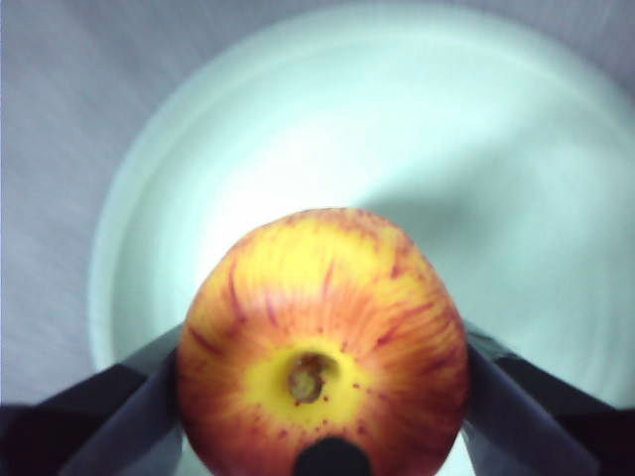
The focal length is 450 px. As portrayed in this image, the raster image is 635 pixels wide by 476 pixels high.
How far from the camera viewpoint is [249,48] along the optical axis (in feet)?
0.613

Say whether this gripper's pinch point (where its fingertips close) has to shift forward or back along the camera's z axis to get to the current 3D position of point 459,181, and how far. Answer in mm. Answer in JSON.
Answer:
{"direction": "forward", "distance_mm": 33}

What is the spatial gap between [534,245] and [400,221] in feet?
0.162

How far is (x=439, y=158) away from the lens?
0.167 m

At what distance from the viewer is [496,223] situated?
0.549ft

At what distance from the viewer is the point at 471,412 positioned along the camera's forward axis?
0.357ft

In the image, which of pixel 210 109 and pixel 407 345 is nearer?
pixel 407 345

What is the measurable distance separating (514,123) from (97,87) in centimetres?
17.4

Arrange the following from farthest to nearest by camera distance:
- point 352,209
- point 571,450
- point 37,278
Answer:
point 37,278 > point 352,209 > point 571,450

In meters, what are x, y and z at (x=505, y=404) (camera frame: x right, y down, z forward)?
(0.039, 0.036, 0.098)

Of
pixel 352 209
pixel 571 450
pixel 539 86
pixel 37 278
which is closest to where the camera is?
pixel 571 450

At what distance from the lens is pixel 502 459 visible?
97 millimetres

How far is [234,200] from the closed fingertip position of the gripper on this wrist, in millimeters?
72

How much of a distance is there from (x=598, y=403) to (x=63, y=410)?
0.326ft

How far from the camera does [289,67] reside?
161mm

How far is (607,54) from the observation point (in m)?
0.166

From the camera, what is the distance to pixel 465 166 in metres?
0.167

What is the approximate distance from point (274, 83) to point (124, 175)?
6.6cm

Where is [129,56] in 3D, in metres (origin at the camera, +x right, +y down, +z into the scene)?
(-0.086, -0.080, 0.197)

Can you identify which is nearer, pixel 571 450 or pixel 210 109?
pixel 571 450

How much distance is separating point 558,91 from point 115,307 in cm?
18.3

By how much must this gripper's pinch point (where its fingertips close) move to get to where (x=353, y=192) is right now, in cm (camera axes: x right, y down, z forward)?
(1.1, -4.3, 3.9)

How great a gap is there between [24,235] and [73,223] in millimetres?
26

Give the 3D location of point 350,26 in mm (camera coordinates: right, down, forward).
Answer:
(9, -73, 156)

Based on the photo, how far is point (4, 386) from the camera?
0.666ft

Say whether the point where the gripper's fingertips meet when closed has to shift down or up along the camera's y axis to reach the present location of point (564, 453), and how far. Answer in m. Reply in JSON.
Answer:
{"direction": "down", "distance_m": 0.019}
